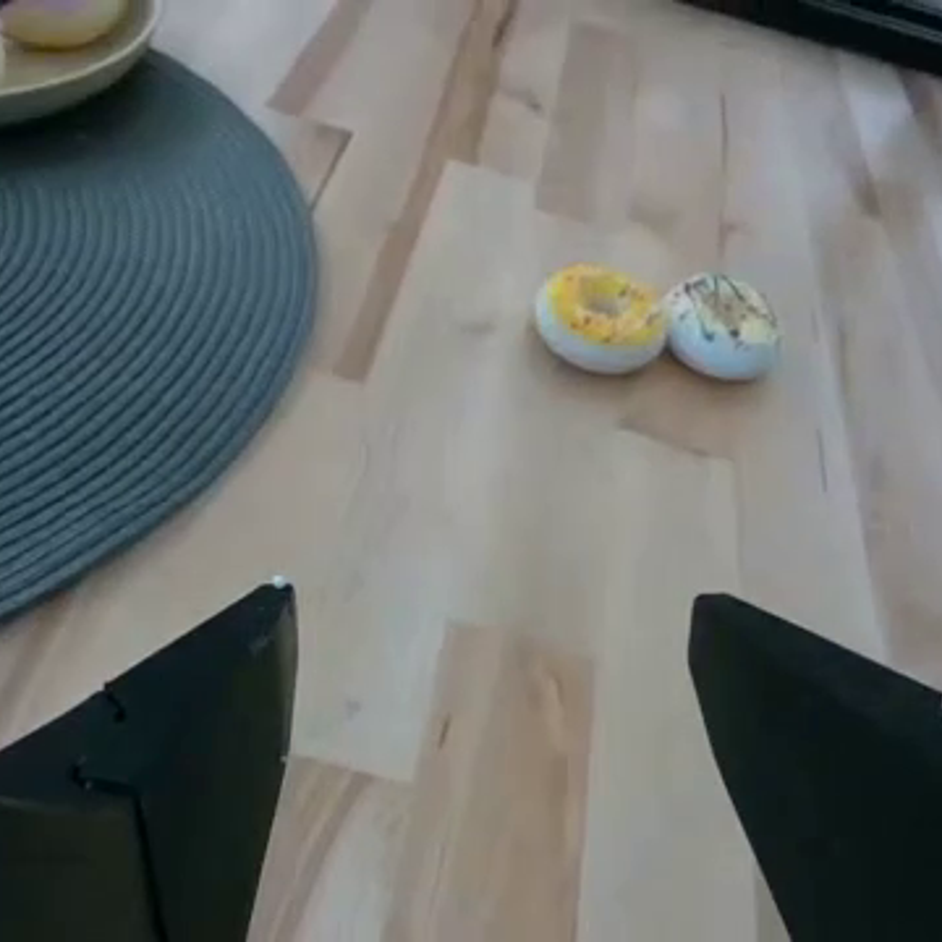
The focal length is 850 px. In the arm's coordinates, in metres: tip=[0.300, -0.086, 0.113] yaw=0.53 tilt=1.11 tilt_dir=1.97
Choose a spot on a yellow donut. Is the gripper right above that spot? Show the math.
Yellow donut: pixel (603, 317)
Going straight down, the gripper lands at: (352, 887)
Error right in the picture ≈ 0.073 m
Error up in the picture ≈ 0.187 m
Picture right, in the arm's axes = (cos(yaw), sin(yaw)) = (cos(0.53), sin(0.53)) = (0.863, 0.506)
Picture up, in the arm's axes = (-sin(yaw), cos(yaw)) = (-0.506, 0.863)
Move = error right · picture right + error up · picture up = 0.073 · (0.863, 0.506) + 0.187 · (-0.506, 0.863) = (-0.032, 0.198) m
Goal = tip + move = (0.300, -0.086) + (-0.032, 0.198) = (0.268, 0.112) m
Length of the move = √((-0.032)² + 0.198²) = 0.201 m
Lined up (within 0.02 m)? 0.201 ≥ 0.02, so no
